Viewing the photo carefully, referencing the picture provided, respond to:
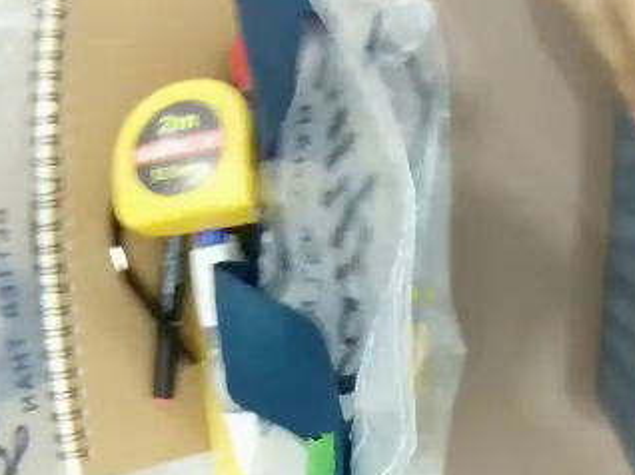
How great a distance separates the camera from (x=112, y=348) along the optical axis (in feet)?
0.885

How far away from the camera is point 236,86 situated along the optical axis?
30.3cm

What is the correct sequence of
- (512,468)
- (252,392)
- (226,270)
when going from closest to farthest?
(252,392)
(226,270)
(512,468)

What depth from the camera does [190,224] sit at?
260mm

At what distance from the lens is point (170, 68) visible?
0.285 metres

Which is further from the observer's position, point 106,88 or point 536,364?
point 536,364

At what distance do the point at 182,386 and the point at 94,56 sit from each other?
136mm

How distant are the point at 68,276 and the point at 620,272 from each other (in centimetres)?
23.0

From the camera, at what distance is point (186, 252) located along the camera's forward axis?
28.1cm

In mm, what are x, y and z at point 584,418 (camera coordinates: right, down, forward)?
(134, 90, 339)

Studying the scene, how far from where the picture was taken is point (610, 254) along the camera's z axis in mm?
330

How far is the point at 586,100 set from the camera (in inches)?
13.05

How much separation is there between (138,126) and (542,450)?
247 mm

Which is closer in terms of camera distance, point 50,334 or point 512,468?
point 50,334

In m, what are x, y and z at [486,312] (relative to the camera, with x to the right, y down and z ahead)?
(0.082, 0.036, 0.345)

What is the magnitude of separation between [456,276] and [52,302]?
0.189 m

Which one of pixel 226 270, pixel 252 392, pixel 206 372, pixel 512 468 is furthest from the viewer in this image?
pixel 512 468

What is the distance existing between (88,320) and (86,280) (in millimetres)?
15

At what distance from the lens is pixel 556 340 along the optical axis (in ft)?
1.114

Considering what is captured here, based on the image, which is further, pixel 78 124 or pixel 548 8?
pixel 548 8

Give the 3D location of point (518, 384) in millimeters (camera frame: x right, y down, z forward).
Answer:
(99, 72, 344)

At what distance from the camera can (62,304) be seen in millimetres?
258

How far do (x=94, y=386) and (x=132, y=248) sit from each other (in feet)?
0.180
